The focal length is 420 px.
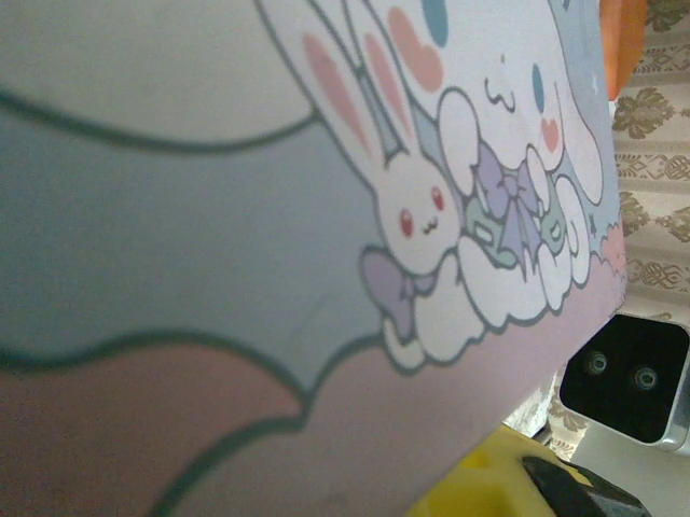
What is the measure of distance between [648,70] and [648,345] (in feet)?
1.918

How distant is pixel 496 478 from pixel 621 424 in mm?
115

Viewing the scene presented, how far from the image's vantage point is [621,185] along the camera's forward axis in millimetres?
573

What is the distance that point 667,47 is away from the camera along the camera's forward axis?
1.799ft

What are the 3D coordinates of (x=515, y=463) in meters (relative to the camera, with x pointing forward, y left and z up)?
(0.061, -0.024, -0.030)

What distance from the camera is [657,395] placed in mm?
140

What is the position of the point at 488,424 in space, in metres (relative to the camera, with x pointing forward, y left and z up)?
(0.064, -0.021, -0.025)

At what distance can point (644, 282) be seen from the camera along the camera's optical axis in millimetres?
549

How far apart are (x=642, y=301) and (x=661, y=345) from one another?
0.493 meters

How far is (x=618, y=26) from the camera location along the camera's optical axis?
0.403 metres

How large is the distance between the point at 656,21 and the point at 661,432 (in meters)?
0.646

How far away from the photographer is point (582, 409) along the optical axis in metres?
0.156

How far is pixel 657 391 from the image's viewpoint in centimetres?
14.1

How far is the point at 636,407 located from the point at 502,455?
11.2 cm

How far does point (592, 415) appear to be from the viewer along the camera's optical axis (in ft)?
0.498

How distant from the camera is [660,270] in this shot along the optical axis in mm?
539

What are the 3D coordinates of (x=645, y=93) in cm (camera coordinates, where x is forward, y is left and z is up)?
(56.2, -40.1, 22.5)
